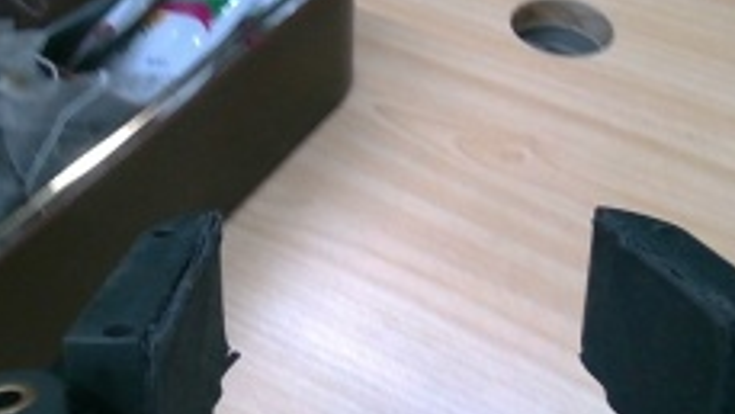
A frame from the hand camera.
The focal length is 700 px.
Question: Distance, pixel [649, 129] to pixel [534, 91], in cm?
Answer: Approximately 5.1 centimetres

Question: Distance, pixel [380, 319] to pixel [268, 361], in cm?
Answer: Approximately 4.0 centimetres

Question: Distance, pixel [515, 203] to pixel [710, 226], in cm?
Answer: Approximately 7.3 centimetres

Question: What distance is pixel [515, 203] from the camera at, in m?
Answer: Approximately 0.268 metres

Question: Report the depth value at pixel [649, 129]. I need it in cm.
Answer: Approximately 29.9 centimetres

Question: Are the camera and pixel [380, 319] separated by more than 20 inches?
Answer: No

